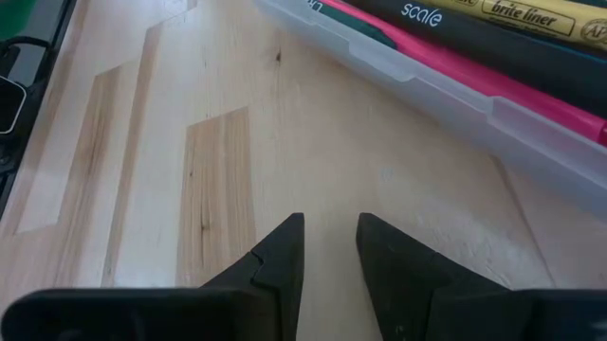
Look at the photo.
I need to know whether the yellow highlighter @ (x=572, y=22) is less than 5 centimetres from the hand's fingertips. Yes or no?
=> no
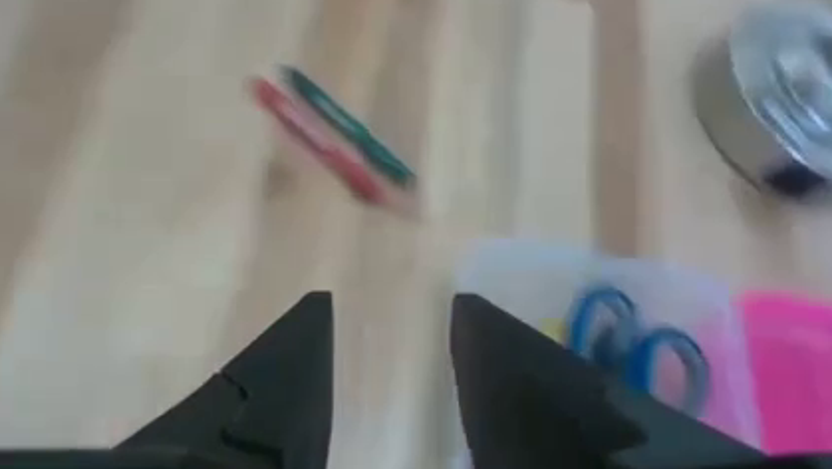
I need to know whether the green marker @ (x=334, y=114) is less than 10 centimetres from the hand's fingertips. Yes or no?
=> no
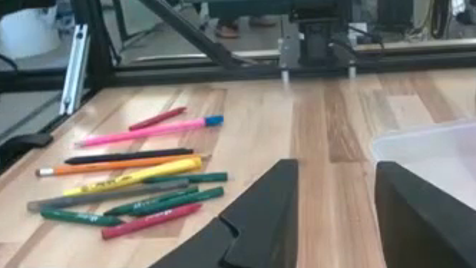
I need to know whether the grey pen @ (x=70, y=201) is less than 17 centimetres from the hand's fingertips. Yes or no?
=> no
